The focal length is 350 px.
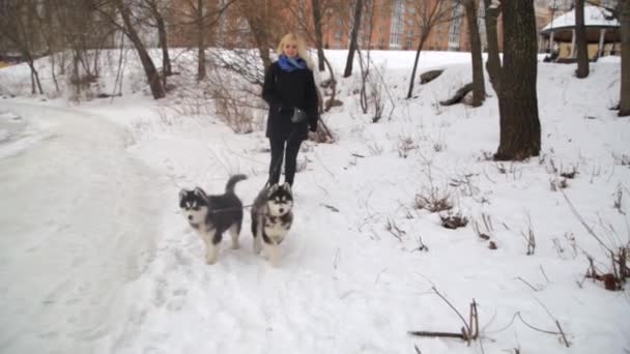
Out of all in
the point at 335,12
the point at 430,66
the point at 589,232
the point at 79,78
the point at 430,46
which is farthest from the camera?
the point at 430,46

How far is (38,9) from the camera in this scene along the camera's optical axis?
84.6 ft

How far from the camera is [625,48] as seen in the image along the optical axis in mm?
9297

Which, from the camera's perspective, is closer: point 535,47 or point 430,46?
point 535,47

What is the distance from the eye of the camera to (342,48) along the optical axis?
31.5m

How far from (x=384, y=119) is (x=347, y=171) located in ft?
17.5

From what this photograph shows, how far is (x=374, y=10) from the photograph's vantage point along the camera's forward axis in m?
13.7

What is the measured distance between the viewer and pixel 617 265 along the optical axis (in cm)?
304

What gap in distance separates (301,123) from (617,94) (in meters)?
12.0

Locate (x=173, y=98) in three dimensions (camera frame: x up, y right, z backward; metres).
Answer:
(4.07, -7.36, -18.23)

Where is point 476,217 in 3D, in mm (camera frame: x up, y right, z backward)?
(-524, 2063, -4484)

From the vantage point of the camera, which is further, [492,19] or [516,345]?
[492,19]

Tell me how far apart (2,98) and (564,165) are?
3039 centimetres

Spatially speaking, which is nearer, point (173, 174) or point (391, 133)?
point (173, 174)

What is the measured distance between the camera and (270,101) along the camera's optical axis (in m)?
4.79

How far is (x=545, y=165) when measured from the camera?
230 inches

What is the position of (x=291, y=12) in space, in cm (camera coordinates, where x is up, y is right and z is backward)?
(487, -69, -1039)

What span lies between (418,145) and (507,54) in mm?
2681

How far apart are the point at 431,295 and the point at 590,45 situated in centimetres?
3176

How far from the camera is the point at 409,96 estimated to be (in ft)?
50.0

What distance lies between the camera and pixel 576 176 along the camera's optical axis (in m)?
5.30

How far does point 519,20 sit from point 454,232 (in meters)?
4.00

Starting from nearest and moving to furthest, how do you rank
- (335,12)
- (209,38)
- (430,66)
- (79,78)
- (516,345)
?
(516,345) → (209,38) → (335,12) → (430,66) → (79,78)
